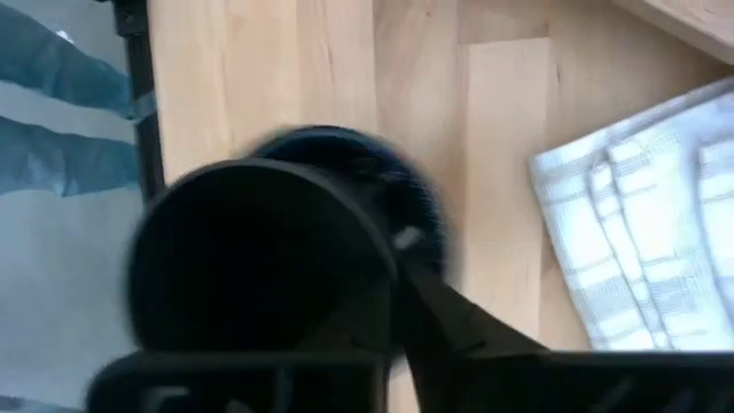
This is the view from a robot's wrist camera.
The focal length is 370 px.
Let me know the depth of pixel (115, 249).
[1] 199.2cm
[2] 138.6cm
[2] 138.6cm
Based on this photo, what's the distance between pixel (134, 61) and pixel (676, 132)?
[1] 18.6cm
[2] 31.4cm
[2] 31.4cm
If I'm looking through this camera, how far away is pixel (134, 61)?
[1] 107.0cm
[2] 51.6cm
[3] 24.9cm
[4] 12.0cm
[3] 24.9cm
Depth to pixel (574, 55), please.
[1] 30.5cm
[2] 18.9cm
[2] 18.9cm
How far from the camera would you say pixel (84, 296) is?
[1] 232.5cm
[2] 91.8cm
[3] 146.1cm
[3] 146.1cm
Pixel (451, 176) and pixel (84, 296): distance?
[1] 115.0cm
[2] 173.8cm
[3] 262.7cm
[2] 173.8cm
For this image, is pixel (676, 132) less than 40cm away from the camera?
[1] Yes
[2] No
[1] Yes
